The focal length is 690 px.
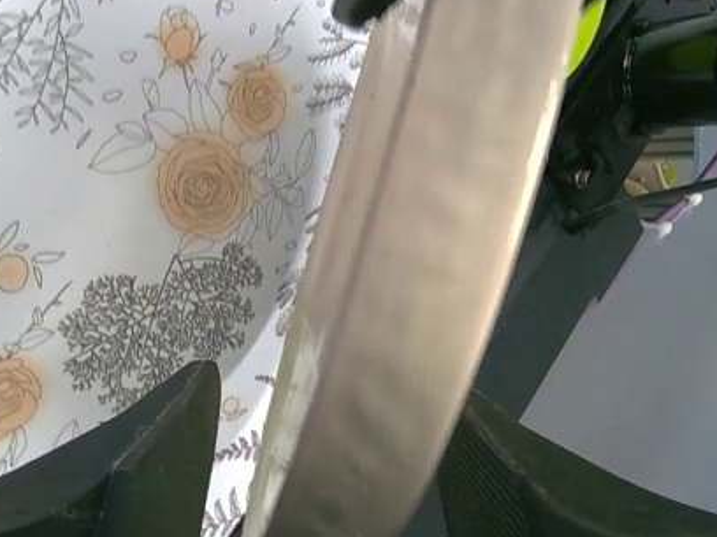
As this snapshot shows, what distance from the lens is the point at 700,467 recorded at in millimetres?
556

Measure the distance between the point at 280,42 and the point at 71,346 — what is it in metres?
0.145

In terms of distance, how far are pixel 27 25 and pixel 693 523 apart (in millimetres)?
235

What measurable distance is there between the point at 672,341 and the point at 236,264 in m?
0.360

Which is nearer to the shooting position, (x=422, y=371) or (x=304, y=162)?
(x=422, y=371)

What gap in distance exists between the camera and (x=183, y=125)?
0.259 m

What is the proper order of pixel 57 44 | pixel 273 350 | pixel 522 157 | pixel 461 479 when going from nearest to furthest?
1. pixel 522 157
2. pixel 461 479
3. pixel 57 44
4. pixel 273 350

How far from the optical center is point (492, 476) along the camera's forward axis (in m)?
0.087

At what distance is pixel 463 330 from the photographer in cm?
7.8

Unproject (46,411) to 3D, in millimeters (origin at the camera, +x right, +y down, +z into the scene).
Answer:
(-111, 51, 237)

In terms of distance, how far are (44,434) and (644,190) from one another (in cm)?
38.7

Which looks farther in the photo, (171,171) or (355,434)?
(171,171)

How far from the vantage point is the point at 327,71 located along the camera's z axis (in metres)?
0.298

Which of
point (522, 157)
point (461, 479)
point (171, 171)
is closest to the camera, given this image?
point (522, 157)

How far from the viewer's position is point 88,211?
0.790 ft

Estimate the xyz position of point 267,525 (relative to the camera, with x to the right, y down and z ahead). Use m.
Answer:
(-0.014, 0.039, 0.103)

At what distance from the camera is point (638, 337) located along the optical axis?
476 millimetres

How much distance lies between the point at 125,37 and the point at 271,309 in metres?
0.120

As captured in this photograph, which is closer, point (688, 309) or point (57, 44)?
point (57, 44)

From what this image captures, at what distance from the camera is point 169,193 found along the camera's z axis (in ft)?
0.849

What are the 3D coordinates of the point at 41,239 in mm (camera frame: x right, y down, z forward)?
(-109, -10, 231)

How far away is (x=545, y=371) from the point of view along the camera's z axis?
0.414 metres

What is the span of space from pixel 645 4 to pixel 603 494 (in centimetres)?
41.8
